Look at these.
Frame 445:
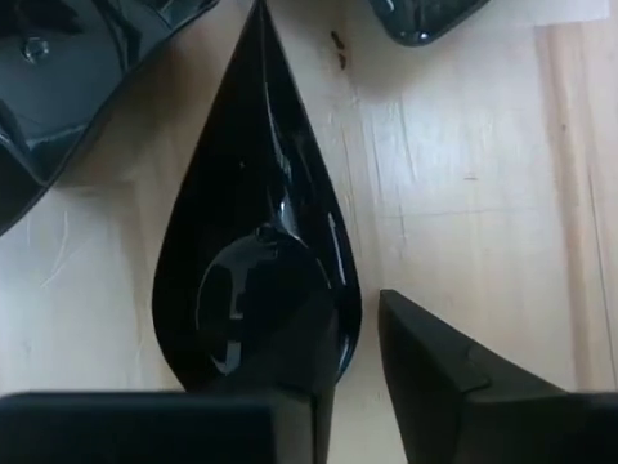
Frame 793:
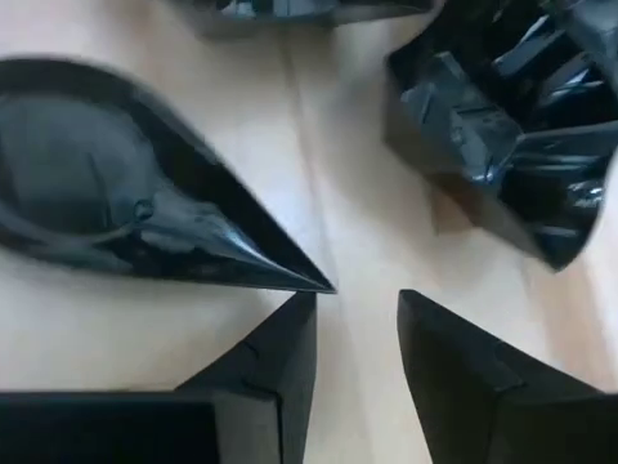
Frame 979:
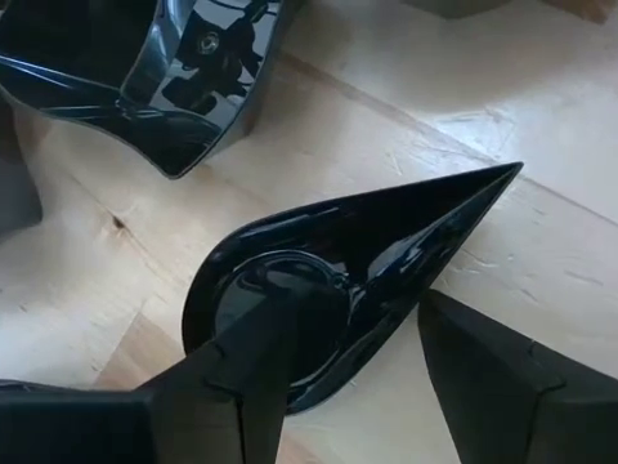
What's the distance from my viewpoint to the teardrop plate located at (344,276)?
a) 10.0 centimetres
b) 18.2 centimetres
a)
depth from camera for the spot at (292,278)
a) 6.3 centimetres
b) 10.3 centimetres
b)
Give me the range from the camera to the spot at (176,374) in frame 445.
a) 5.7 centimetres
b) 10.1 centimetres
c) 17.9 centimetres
b)
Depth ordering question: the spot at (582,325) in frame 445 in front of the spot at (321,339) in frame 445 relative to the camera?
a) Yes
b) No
b)
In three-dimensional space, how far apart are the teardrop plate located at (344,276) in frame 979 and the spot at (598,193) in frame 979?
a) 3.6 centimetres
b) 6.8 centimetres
b)
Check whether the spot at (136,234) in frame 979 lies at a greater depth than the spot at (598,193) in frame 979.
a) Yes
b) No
a)
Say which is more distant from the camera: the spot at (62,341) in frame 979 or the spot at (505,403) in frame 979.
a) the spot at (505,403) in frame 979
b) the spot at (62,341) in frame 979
b)
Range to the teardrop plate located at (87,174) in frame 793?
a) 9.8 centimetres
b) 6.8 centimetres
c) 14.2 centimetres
a)
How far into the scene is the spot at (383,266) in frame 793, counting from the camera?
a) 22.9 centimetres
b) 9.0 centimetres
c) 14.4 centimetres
c)
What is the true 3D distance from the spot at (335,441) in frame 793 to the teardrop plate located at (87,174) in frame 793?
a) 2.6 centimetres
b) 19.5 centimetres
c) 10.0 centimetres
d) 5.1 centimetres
c)
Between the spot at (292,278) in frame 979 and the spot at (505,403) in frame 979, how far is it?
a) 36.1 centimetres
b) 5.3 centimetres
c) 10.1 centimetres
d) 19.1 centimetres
b)
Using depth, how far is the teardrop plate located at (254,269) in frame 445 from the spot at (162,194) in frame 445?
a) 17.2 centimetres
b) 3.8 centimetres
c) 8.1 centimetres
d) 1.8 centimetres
b)
